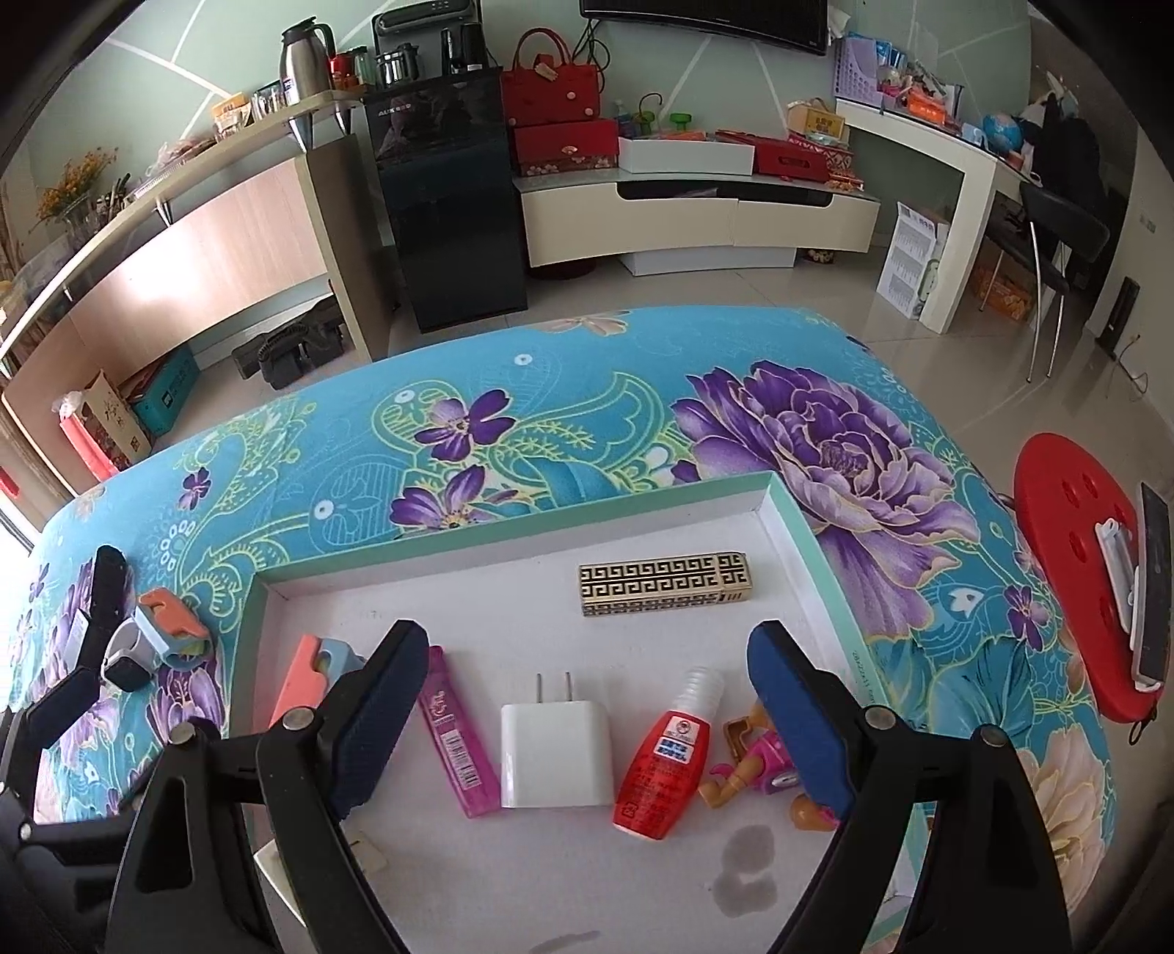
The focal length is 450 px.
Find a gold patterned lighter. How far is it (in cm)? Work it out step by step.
Position in the image: (703, 577)
Endpoints: (580, 591), (750, 575)
Span in pixels = sqrt((750 - 580)^2 + (591 - 575)^2) = 171 px
True span: about 8.0 cm
Depth = focal length * true span / span in pixels = 450 * 8.0 / 171 = 21.1 cm
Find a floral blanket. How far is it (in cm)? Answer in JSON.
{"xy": [515, 422], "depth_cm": 28.5}
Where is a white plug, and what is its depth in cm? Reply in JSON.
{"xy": [556, 746], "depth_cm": 14.9}
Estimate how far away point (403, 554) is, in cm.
21.2
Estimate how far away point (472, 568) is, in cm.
22.7
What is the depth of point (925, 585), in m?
0.196
